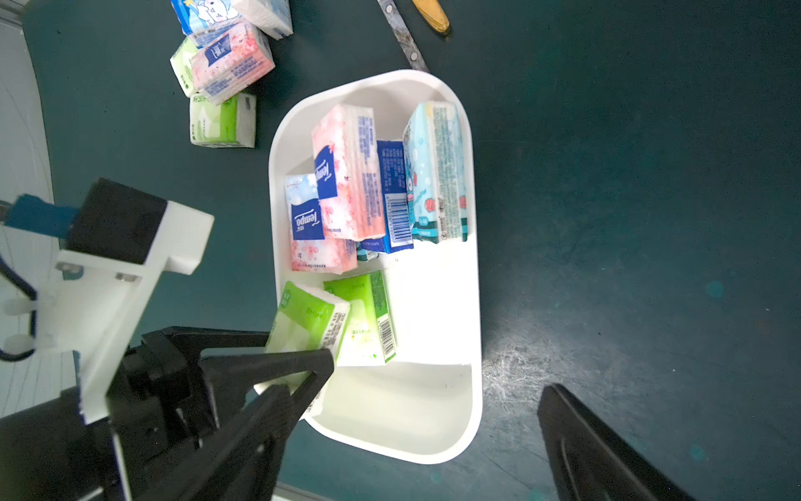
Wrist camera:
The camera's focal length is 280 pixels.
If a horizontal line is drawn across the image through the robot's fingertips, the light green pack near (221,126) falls above it.
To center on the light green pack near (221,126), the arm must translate left.
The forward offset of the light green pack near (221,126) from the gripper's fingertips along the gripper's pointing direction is 259 mm.
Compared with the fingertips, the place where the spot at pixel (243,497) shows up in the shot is lower.
